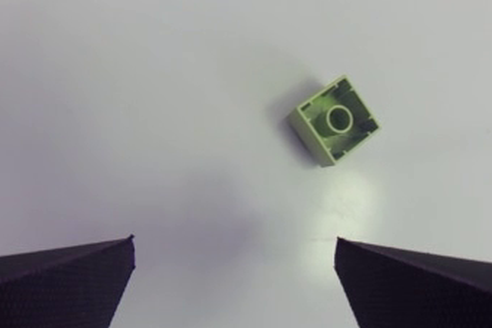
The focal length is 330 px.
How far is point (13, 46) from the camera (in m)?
0.155
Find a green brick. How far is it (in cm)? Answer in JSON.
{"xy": [333, 122], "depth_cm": 15.9}
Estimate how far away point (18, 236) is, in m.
0.149
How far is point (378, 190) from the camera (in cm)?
17.0
